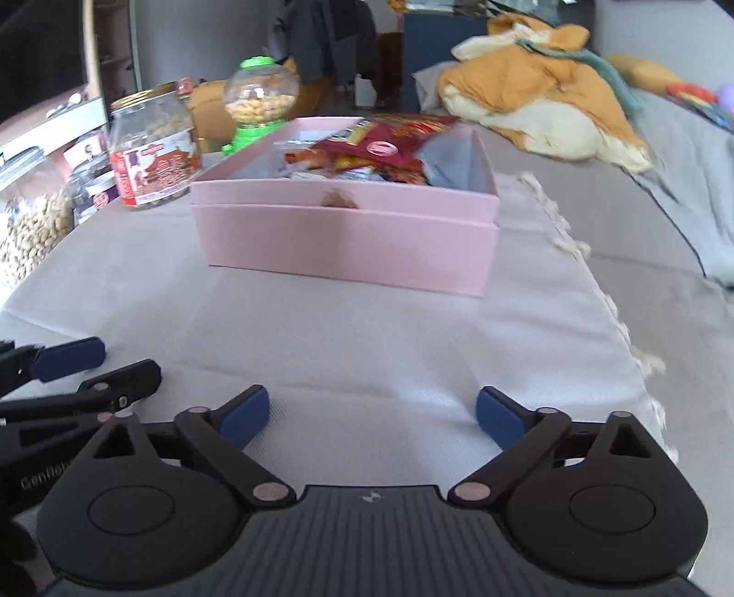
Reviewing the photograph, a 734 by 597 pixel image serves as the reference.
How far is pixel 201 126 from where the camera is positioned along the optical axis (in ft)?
4.562

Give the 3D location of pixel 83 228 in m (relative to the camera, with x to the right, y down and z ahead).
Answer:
(-0.363, -0.103, 0.306)

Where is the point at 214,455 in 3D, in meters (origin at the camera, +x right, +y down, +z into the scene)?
(-0.033, 0.031, 0.062)

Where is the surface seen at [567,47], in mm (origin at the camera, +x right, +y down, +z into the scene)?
(676, -908, 770)

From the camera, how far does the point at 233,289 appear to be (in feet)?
0.695

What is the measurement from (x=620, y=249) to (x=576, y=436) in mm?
517

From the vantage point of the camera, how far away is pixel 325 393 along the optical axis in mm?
156

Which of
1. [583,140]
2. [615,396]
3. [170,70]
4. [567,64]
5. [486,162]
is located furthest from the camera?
[170,70]

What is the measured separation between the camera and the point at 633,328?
0.284m

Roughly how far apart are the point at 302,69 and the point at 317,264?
139.2cm

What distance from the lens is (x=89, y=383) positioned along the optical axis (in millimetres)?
99

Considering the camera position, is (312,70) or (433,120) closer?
(433,120)

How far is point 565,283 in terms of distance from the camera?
0.217 metres

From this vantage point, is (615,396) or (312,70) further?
(312,70)

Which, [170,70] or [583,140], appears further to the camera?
[170,70]

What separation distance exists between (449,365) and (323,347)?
65mm

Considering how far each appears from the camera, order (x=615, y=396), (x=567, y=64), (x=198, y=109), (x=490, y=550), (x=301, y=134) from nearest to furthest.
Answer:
1. (x=490, y=550)
2. (x=615, y=396)
3. (x=301, y=134)
4. (x=567, y=64)
5. (x=198, y=109)

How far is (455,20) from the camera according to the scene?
1.098 metres

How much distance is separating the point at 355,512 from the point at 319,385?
0.109 meters

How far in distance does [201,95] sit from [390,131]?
1.617 meters

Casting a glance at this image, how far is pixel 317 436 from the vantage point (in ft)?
0.456

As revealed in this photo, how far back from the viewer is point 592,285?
0.216 metres

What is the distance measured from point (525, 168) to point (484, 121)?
1.233 ft
